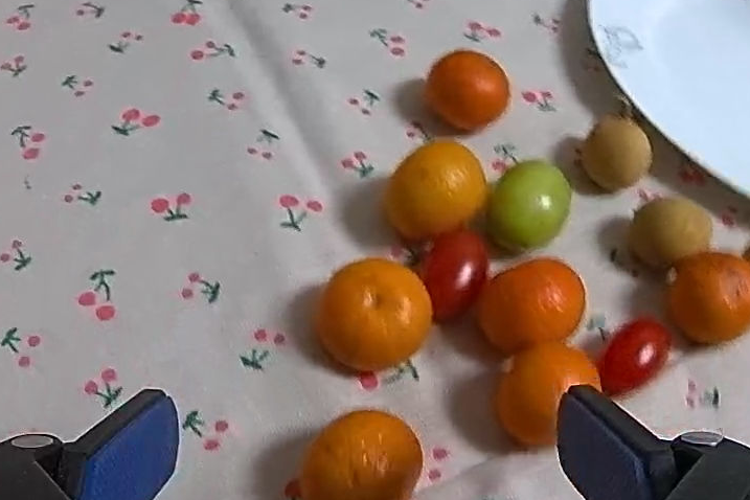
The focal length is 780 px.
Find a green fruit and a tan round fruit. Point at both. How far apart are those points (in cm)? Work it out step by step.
Green fruit: at (529, 201), depth ≈ 25.2 cm
Tan round fruit: at (617, 154), depth ≈ 27.5 cm
Offset across the image ≈ 4.2 cm
Depth offset = 27.5 - 25.2 = 2.3 cm
Straight-line distance = √(offset across the image² + depth offset²) = √(4.2² + 2.3²) = 4.8 cm
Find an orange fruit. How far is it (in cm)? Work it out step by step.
Position in the image: (361, 470)
Edges: (307, 448), (409, 499)
Apparent size = √((409 - 307)² + (499 - 448)²) = 114 px
Actual size ≈ 2.9 cm
Distance = focal length × actual size / apparent size = 780 × 2.9 / 114 = 19.8 cm
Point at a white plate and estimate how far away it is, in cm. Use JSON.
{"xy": [722, 45], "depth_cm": 35.1}
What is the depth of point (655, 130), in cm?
30.8
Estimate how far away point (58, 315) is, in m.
0.232
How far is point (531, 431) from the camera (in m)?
0.206
